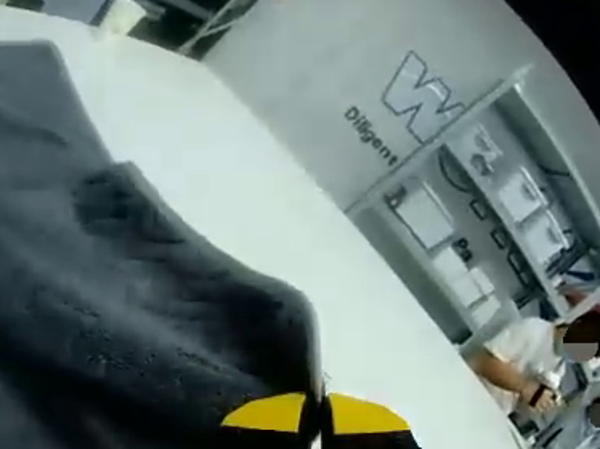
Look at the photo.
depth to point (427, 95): 2.3 metres
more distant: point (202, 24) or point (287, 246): point (202, 24)
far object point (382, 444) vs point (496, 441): point (496, 441)
